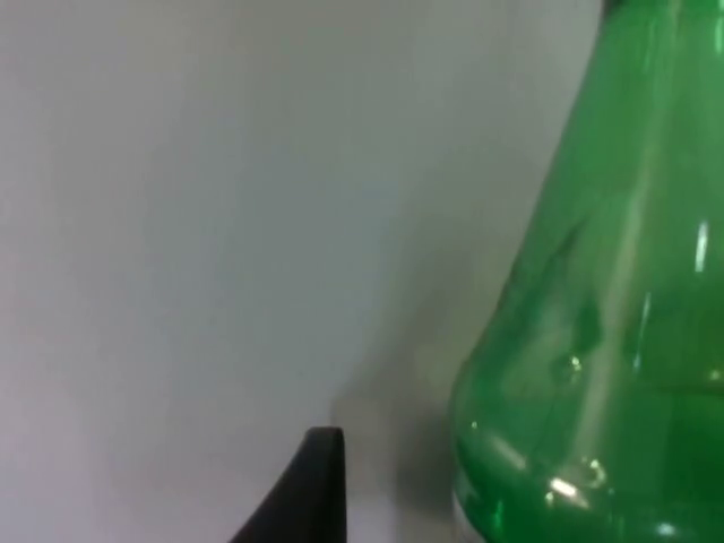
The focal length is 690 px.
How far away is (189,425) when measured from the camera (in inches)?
4.91

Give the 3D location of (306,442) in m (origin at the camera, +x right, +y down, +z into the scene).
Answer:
(-0.010, 0.025, 0.110)

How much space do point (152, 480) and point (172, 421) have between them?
0.041 ft

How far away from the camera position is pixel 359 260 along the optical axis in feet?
0.387

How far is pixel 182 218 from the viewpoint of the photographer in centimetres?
11.5

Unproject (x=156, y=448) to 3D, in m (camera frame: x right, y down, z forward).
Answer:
(-0.038, 0.030, 0.126)

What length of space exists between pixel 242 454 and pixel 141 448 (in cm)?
1.8

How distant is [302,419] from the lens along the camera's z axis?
0.125m

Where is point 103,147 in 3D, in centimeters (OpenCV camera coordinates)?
(-4.2, -2.2, 11.2)

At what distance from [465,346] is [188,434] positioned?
0.052 metres

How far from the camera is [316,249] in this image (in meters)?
0.117

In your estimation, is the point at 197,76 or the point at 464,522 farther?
the point at 464,522

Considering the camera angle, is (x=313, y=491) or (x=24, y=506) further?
(x=24, y=506)

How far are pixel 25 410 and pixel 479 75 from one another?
96 mm

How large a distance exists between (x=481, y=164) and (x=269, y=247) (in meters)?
0.038

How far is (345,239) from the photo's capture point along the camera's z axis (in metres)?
0.117

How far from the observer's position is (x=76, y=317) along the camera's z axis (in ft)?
0.389

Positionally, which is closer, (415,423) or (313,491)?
(313,491)

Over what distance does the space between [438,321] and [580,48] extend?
0.050 m

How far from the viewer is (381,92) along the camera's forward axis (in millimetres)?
111

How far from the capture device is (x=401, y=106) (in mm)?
112
